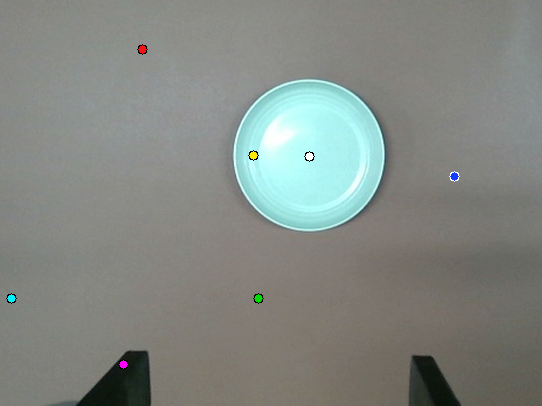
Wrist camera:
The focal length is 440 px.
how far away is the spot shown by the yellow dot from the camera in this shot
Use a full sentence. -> The spot shown by the yellow dot lies at roughly 23.8 inches from the camera.
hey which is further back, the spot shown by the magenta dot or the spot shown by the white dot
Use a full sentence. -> Looking at the spot shown by the magenta dot and the spot shown by the white dot, the one further back is the spot shown by the white dot.
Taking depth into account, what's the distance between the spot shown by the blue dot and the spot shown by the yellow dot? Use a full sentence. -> From the spot shown by the blue dot to the spot shown by the yellow dot it is 10.8 inches.
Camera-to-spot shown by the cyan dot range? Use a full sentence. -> The camera is separated from the spot shown by the cyan dot by 27.0 inches.
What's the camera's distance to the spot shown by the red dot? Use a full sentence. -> Along the camera's viewing axis, the spot shown by the red dot is 24.2 inches out.
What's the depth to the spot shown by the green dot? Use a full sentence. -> Relative to the camera, the spot shown by the green dot sits at a depth of 25.2 inches.
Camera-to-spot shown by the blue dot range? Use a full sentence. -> The spot shown by the blue dot lies at roughly 23.0 inches from the camera.
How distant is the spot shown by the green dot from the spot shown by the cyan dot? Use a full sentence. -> Measured in 3D, the distance from the spot shown by the cyan dot to the spot shown by the green dot is 14.6 inches.
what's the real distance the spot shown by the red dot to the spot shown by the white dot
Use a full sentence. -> The distance of the spot shown by the red dot from the spot shown by the white dot is about 10.6 inches.
